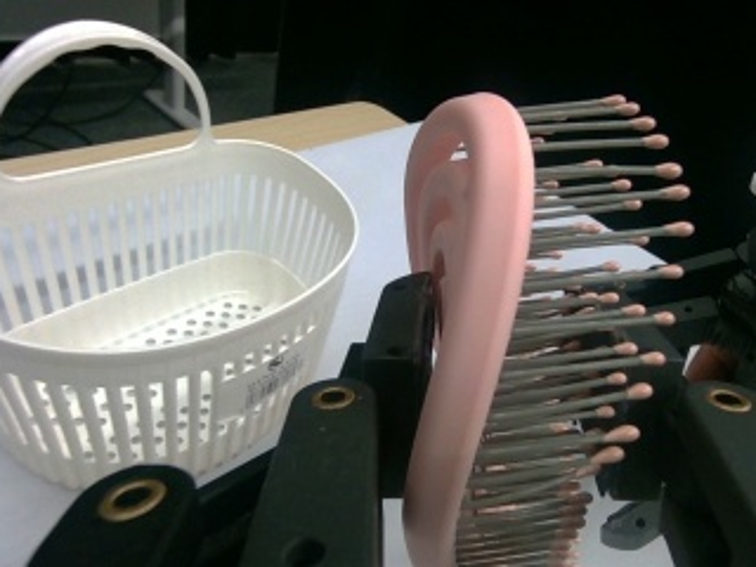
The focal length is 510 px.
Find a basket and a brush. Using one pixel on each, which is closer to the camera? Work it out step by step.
Basket: at (150, 265), depth: about 26.3 cm
Brush: at (506, 187), depth: about 6.5 cm
Compare the depths: 6.5 < 26.3
Answer: brush
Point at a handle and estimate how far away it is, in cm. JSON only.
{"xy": [83, 34], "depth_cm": 18.2}
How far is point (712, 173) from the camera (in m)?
1.152
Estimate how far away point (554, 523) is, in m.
0.086
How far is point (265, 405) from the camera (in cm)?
22.9
